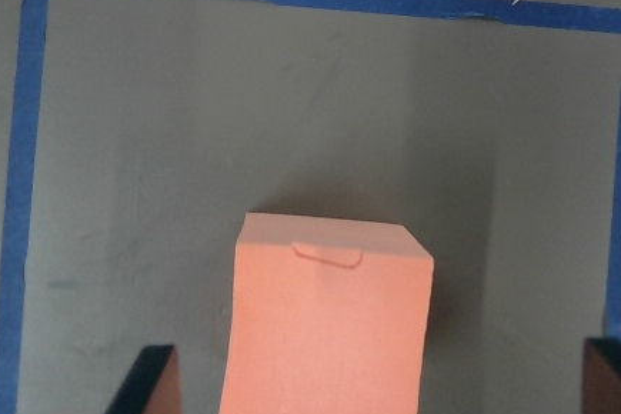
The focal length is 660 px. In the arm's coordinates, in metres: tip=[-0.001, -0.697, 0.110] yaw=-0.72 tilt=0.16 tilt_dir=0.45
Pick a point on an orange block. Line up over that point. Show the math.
Orange block: pixel (331, 294)
Going straight down, the gripper lands at: (359, 314)
Offset right in the picture: about -0.009 m
Offset up in the picture: about 0.007 m
Picture right, in the arm's axes = (cos(yaw), sin(yaw)) = (cos(-0.72), sin(-0.72)) = (0.752, -0.659)
Picture up, in the arm's axes = (-sin(yaw), cos(yaw)) = (0.659, 0.752)
Move = offset right * picture right + offset up * picture up = -0.009 * (0.752, -0.659) + 0.007 * (0.659, 0.752) = (-0.002, 0.011) m
Target = tip + move = (-0.001, -0.697) + (-0.002, 0.011) = (-0.003, -0.686) m
Distance to move = sqrt((-0.002)^2 + 0.011^2) = 0.011 m
Lined up to begin with (within 0.02 m)? 0.011 < 0.02, so yes
